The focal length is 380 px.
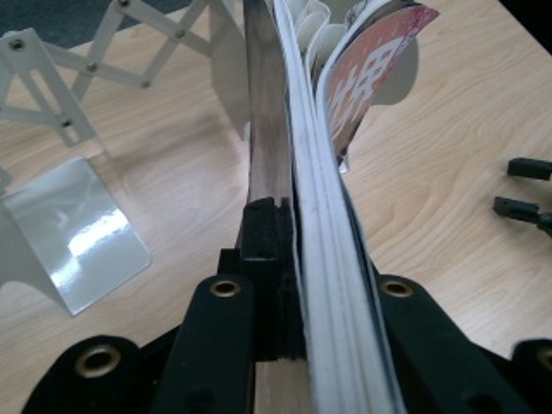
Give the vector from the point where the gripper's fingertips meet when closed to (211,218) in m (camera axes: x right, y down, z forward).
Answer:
(-0.067, 0.003, 0.253)

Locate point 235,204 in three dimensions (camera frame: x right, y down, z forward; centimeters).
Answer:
(-4.1, -0.3, 37.5)

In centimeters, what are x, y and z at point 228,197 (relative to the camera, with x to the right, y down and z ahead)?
(-4.8, -0.9, 37.6)

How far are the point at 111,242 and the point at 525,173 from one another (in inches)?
17.20

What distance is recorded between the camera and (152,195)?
0.364m

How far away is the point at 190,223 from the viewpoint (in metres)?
0.362

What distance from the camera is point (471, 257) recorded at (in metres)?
0.398

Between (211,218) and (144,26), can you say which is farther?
(144,26)

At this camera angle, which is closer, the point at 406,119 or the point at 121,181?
the point at 121,181

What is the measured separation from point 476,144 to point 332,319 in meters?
0.456

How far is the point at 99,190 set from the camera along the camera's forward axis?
1.168ft

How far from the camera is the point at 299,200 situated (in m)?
0.077

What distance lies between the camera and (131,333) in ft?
1.049

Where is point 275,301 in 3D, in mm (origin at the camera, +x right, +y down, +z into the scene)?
(0, 21, 83)

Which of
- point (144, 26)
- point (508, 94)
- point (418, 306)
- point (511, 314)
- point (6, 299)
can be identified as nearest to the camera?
point (418, 306)

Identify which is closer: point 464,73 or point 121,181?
point 121,181

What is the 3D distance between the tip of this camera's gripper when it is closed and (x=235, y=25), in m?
0.204

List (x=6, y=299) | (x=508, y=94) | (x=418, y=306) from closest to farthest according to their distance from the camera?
(x=418, y=306) < (x=6, y=299) < (x=508, y=94)

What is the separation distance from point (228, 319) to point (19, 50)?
26.5 centimetres

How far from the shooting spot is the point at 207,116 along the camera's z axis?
404 mm

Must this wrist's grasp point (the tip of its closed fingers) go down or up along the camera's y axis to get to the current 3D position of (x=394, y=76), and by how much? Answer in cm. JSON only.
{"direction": "up", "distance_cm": 10.7}

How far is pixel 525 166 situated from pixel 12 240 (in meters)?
0.506

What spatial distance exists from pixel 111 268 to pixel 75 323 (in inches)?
2.17

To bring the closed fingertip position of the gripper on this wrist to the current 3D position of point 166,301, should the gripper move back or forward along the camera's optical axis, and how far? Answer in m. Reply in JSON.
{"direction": "forward", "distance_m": 0.220}

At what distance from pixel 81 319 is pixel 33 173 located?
0.152 meters

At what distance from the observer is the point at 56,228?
0.337 meters

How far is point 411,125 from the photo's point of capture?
0.443 meters
